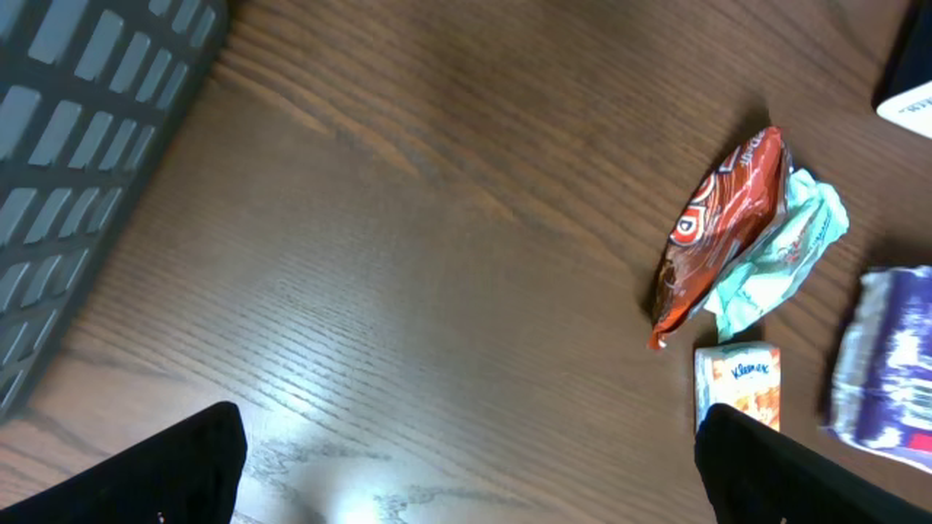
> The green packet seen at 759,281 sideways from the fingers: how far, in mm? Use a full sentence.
Lining my fingers up with the green packet seen at 759,281 takes a sideways move of 187 mm right.
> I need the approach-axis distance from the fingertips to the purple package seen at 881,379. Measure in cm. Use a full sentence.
The forward distance from the fingertips along the tool axis to the purple package seen at 881,379 is 17.4 cm.
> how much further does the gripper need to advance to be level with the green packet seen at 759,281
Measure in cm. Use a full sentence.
Looking down the gripper's axis, the fingertips are behind the green packet seen at 759,281 by 19.6 cm.
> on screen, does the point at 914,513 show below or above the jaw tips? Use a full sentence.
In the photo, the point at 914,513 is below the jaw tips.
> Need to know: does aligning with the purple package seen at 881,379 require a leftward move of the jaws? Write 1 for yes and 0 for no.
0
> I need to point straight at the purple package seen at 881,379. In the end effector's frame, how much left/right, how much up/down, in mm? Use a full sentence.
Aligning the claw with the purple package seen at 881,379 in the gripper's frame takes 272 mm right and 133 mm down.
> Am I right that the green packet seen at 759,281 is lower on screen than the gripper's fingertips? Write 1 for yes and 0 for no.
0.
